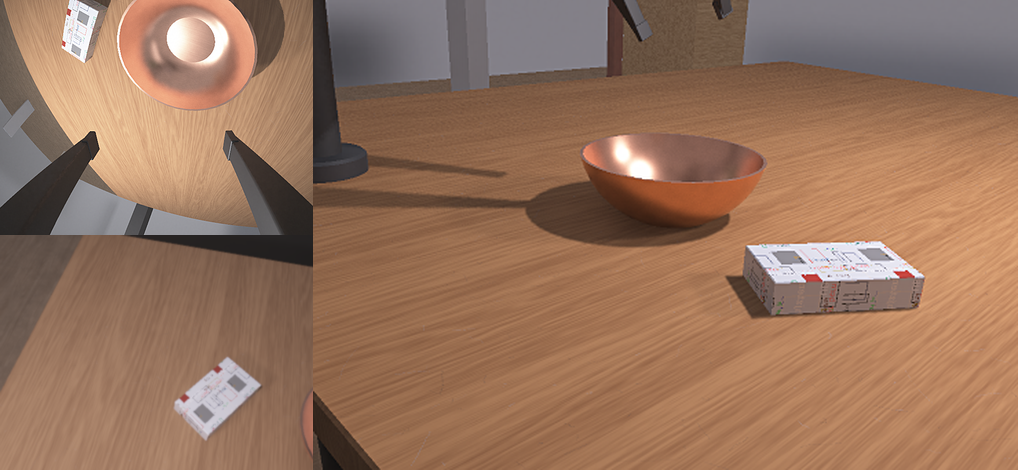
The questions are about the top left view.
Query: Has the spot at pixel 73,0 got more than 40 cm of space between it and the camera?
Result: No.
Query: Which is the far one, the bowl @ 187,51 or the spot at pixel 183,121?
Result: spot at pixel 183,121
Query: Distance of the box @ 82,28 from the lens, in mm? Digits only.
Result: 231
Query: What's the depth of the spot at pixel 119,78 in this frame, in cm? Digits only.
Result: 31.8
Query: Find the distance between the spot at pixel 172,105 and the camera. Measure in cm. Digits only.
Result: 24.3
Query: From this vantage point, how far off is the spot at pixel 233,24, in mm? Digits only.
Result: 160
